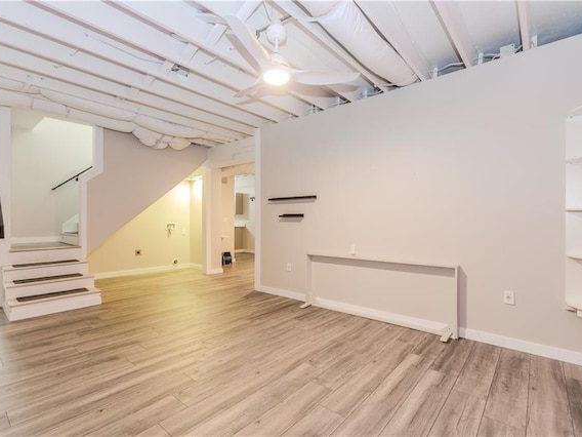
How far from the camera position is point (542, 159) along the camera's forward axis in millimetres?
2762

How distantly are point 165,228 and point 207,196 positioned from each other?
142 centimetres

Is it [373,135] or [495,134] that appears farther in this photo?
[373,135]

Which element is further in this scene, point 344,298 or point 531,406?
point 344,298

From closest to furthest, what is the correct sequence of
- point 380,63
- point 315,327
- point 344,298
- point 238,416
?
point 238,416
point 380,63
point 315,327
point 344,298

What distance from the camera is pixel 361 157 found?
387cm

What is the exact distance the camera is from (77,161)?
5.99m

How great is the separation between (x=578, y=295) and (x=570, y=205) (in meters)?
0.73

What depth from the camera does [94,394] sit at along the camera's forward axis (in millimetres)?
2057

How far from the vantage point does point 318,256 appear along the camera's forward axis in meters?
4.28

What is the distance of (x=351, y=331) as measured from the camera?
327 cm

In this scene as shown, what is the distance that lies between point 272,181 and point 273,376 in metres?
3.12

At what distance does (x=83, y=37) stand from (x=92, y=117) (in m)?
1.86

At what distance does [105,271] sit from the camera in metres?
5.96

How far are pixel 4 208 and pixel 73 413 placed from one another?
11.4 ft

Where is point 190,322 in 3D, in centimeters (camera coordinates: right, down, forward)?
(-115, 118, 349)

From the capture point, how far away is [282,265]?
15.6 feet

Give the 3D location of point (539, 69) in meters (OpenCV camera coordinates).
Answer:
(2.15, -1.29, 2.78)

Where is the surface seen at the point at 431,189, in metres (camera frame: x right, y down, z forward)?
(1.48, -0.31, 3.33)

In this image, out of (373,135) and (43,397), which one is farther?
(373,135)

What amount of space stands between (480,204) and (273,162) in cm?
287

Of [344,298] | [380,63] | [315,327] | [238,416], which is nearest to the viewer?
[238,416]

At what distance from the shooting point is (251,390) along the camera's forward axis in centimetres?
215
